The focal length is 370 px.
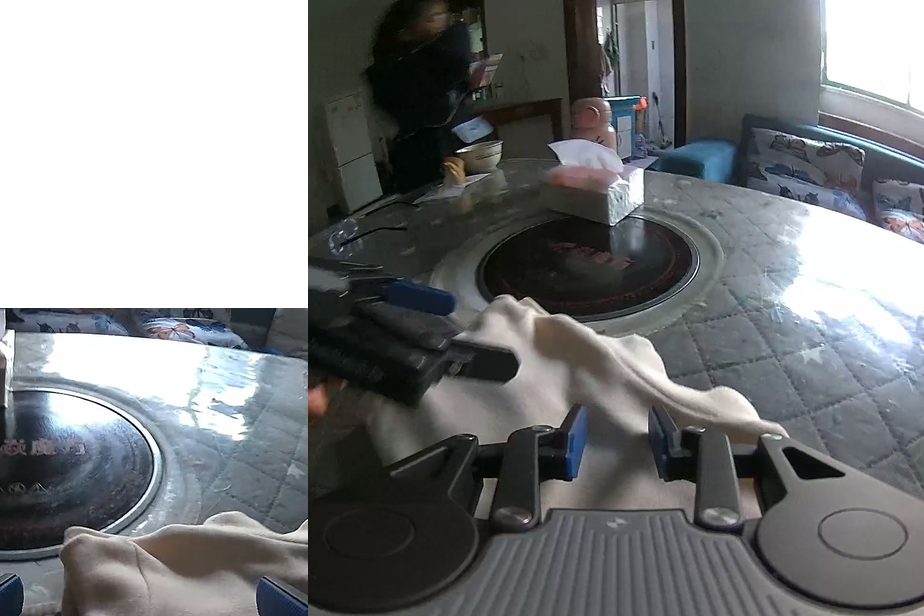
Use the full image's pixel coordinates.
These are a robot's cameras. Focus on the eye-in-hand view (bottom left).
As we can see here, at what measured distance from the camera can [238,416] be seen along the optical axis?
0.394 meters

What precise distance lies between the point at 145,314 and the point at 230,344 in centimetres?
45.2

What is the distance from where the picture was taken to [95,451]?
0.293 meters

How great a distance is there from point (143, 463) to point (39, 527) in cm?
10.6

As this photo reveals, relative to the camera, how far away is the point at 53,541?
20.8cm

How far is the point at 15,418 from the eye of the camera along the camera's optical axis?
0.314 metres

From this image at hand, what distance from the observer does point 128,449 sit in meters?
0.304

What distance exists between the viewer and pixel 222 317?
6.183 ft

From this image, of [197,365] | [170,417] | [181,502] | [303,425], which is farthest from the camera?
[197,365]

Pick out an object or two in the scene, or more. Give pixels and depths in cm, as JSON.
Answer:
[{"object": "quilted table cover", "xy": [285, 420], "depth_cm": 41.8}, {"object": "dark round plate", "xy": [21, 463], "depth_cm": 26.2}]

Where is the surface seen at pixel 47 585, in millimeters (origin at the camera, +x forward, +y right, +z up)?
(180, -56, -65)

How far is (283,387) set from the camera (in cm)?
52.5

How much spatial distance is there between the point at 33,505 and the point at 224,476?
0.150 meters

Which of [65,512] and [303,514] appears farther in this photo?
[303,514]

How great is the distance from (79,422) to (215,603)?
21.6cm

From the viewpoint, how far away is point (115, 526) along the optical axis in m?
0.228

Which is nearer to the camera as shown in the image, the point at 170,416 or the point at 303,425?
the point at 170,416

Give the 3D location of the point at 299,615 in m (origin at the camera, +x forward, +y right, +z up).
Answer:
(0.098, 0.045, -0.046)
